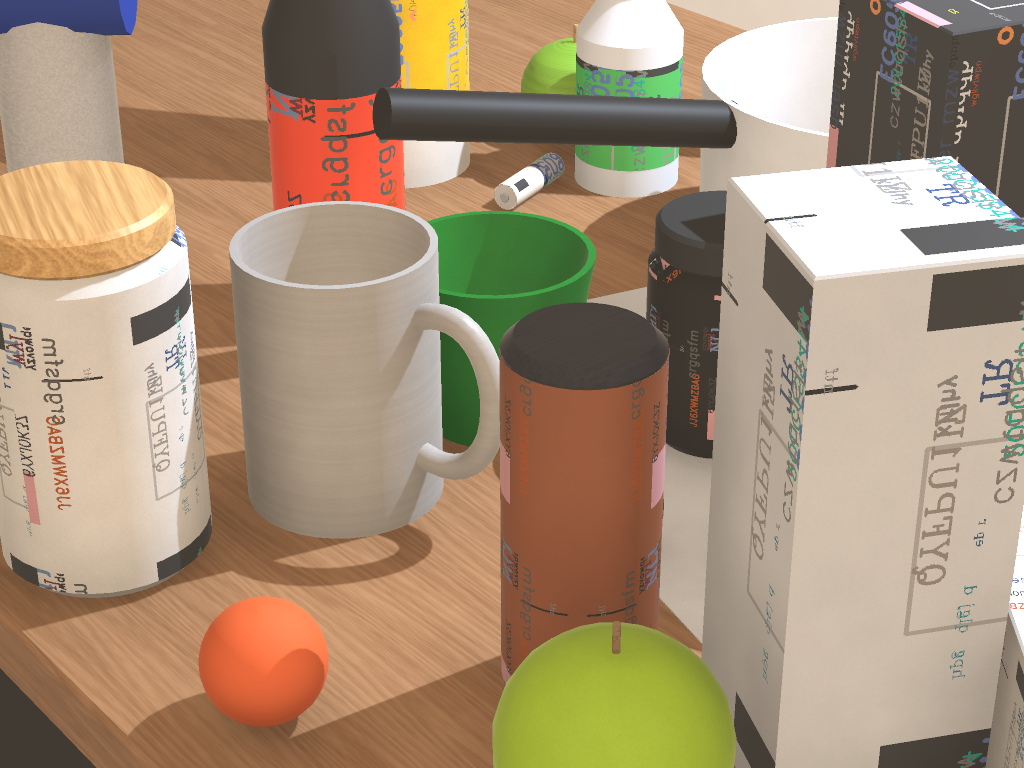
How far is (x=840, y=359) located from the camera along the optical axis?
0.532 m

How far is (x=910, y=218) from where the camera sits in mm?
551

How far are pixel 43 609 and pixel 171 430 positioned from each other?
0.083 metres

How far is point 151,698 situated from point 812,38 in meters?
0.514

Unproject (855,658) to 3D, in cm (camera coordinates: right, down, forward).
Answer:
(10.2, 8.1, 58.5)

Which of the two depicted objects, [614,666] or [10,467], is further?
[10,467]

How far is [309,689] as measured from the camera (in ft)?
2.108

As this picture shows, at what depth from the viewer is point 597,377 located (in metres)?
0.595

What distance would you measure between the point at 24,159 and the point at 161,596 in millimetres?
190

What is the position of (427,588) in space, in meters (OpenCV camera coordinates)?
(-0.031, 0.075, 0.728)

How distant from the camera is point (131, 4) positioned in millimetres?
778

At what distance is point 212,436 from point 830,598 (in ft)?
1.104

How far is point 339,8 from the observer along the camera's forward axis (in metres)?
0.833

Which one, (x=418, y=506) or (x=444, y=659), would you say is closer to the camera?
(x=444, y=659)

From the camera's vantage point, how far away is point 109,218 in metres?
0.667

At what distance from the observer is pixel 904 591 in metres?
0.577

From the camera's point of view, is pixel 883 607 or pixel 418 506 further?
pixel 418 506
